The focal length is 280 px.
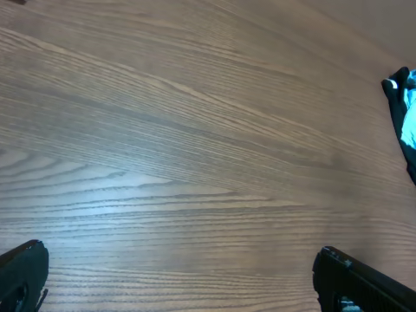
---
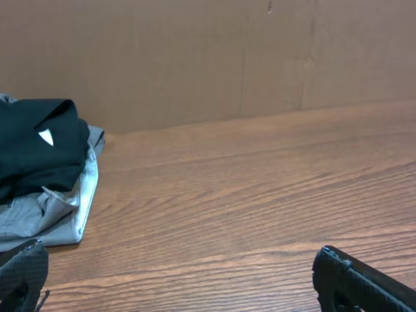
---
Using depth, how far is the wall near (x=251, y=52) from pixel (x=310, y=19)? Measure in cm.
Roughly 13.2 centimetres in a straight line.
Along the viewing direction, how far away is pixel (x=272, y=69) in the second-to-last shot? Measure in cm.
Depth: 59.1 centimetres.
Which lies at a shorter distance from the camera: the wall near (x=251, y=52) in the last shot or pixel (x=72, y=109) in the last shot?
That's pixel (x=72, y=109) in the last shot.
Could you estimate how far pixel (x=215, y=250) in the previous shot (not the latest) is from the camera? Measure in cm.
That's 39.9 centimetres.
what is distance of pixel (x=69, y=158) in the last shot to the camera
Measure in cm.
Roughly 36.0 centimetres.
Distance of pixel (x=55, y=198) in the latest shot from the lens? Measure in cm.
That's 30.8 centimetres.
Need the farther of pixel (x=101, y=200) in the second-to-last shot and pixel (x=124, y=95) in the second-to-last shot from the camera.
Pixel (x=124, y=95) in the second-to-last shot is further away.
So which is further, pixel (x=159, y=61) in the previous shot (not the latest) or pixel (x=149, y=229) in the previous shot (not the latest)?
Pixel (x=159, y=61) in the previous shot (not the latest), by depth.
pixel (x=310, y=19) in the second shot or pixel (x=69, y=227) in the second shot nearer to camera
Pixel (x=69, y=227) in the second shot is the nearer one.
